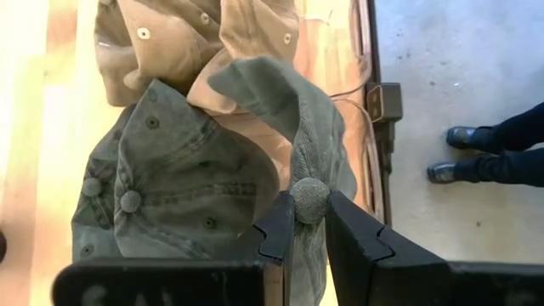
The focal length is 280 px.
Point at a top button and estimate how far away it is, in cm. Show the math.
Position in the image: (131, 199)
Endpoints: (123, 209), (138, 194)
Span in the image = √((138 - 123)² + (209 - 194)²) = 21 px
Real span ≈ 1.6 cm
Distance = focal length × real span / span in the image = 280 × 1.6 / 21 = 21.3 cm
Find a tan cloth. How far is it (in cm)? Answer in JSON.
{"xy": [171, 41], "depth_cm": 21.5}
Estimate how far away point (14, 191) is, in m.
0.390
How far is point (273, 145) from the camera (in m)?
0.381
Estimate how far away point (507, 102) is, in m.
1.108
